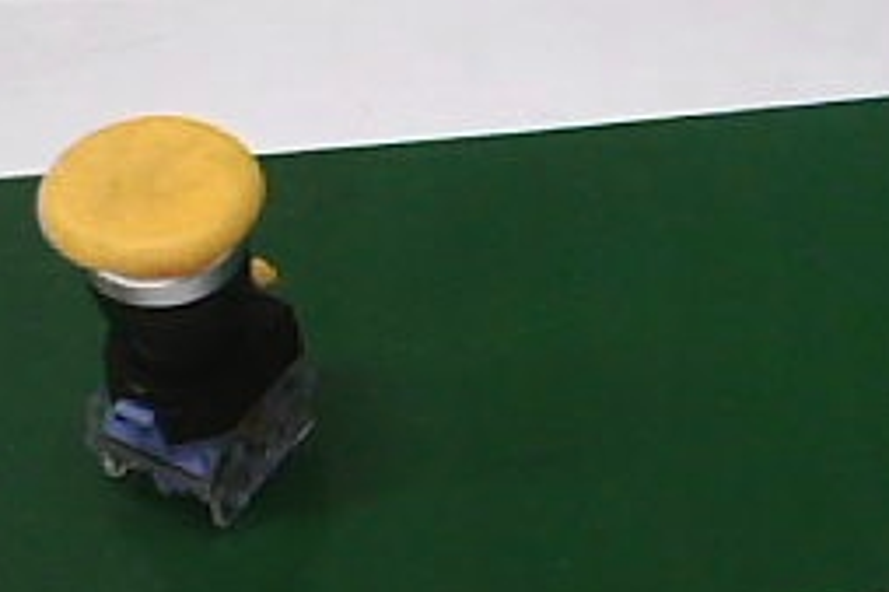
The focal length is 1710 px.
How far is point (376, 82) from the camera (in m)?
0.536
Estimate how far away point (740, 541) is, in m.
0.346
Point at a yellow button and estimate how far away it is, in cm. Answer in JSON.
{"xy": [148, 201], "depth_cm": 29.1}
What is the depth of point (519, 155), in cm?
41.6
